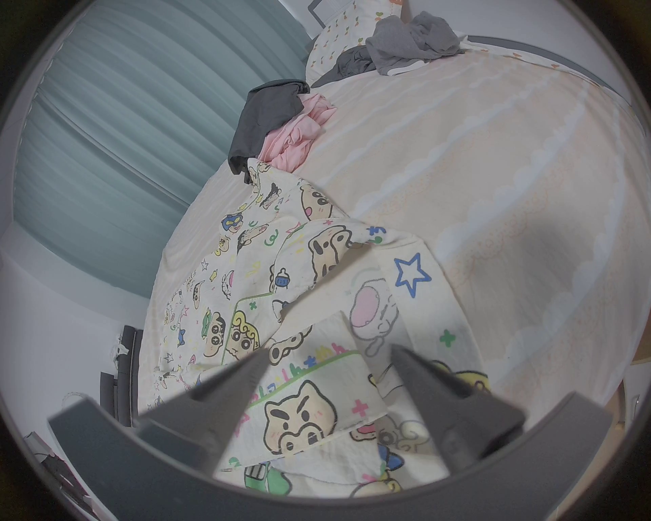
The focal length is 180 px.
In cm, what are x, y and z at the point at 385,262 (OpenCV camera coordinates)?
(4.1, 0.1, 11.6)

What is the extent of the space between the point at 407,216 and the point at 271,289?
14.1 cm

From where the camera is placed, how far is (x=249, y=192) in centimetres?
34.2

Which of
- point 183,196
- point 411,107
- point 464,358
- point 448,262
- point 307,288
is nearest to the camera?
point 464,358

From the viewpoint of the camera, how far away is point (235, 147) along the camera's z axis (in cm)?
27.6

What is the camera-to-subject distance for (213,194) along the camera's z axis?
62.4 centimetres

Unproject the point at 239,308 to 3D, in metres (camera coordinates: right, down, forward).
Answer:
(-0.086, 0.048, 0.162)

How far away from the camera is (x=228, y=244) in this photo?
263 millimetres

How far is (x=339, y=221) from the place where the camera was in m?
0.139

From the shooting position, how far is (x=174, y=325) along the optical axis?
0.310m

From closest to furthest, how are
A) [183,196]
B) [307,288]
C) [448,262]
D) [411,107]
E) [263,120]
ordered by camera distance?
1. [448,262]
2. [307,288]
3. [411,107]
4. [263,120]
5. [183,196]

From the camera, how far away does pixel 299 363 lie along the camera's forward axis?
99mm

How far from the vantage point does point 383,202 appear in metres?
0.144

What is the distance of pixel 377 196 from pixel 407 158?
5.4cm

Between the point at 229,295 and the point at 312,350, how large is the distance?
0.156 m

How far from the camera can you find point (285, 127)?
0.805ft

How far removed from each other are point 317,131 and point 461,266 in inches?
11.81

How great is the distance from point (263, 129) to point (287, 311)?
0.324m

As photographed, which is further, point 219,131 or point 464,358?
point 219,131

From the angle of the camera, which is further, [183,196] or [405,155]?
[183,196]

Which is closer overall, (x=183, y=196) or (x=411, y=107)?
(x=411, y=107)

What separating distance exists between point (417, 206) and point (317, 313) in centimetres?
11.3

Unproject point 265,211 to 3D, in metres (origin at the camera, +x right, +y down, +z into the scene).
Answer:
(-0.077, -0.064, 0.217)
